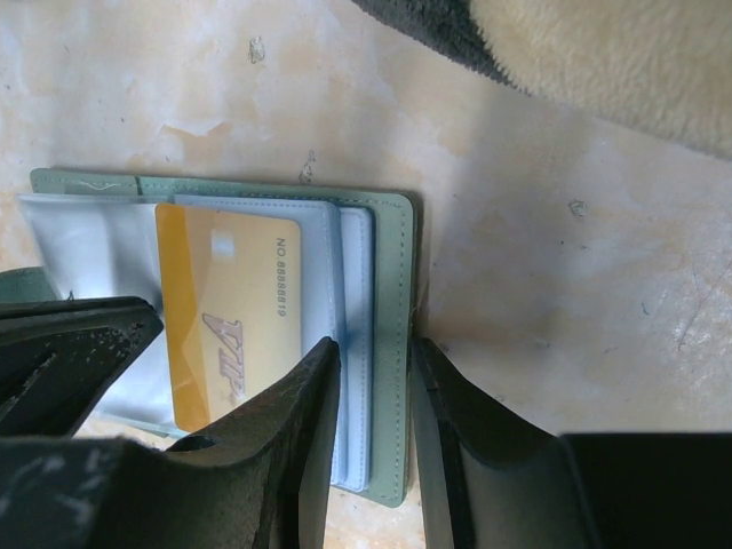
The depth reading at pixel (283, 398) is 9.7 centimetres.
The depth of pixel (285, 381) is 10.7 centimetres.
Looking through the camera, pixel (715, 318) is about 11.6 centimetres away.
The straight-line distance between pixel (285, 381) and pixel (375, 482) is 8.2 centimetres.
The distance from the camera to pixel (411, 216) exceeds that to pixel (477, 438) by 6.7 centimetres.
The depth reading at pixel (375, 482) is 17.0 centimetres.
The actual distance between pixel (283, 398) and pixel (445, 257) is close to 6.6 centimetres.
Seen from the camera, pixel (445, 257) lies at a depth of 14.2 centimetres.
